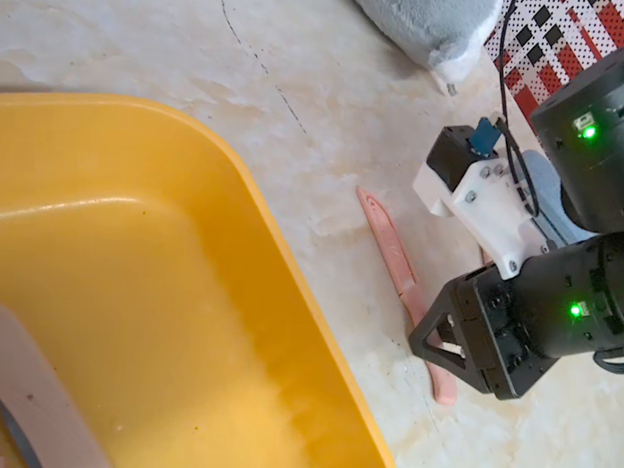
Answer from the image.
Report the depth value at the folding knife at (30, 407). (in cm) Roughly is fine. 22 centimetres
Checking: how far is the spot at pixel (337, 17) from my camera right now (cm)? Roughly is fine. 45 centimetres
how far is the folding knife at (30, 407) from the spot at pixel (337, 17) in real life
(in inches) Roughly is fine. 15 inches
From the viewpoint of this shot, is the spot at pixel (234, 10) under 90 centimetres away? Yep
